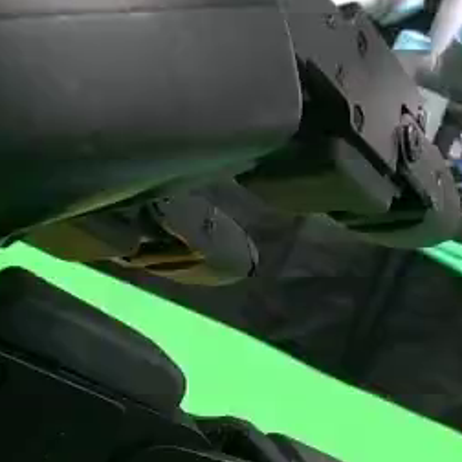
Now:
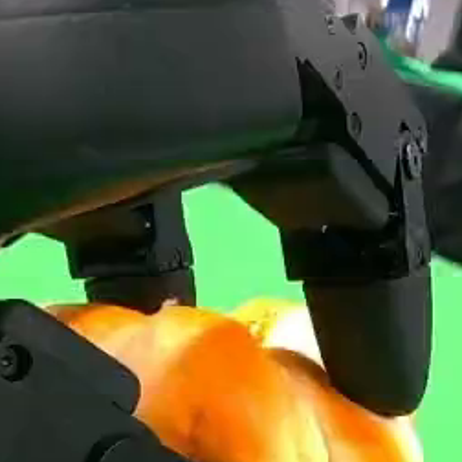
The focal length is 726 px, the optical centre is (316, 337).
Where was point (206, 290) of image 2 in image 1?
hidden
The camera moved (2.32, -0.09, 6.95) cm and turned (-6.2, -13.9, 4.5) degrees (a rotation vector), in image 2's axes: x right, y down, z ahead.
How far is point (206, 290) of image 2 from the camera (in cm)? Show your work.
In image 1: hidden, so can't triangulate
Depth by eye: about 35.8 cm
